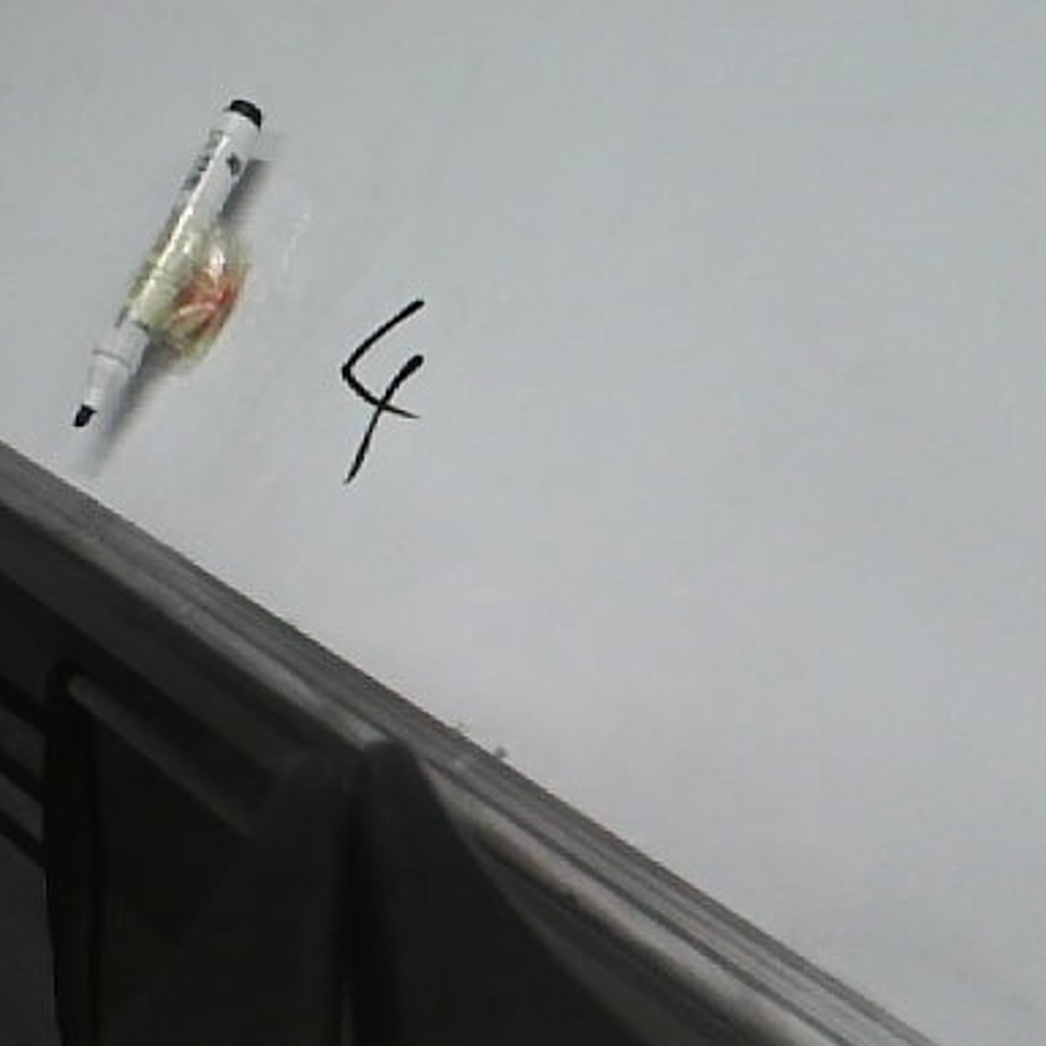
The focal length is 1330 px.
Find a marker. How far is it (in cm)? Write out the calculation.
Position in the image: (224, 158)
Endpoints: (81, 428), (253, 104)
Apparent size = sqrt((253 - 81)^2 + (428 - 104)^2) = 367 px
Physical size ≈ 12.9 cm
Distance from the camera = focal length * physical size / apparent size = 1330 * 12.9 / 367 = 46.7 cm
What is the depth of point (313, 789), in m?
0.103
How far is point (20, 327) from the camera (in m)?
0.508
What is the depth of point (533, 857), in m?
0.312
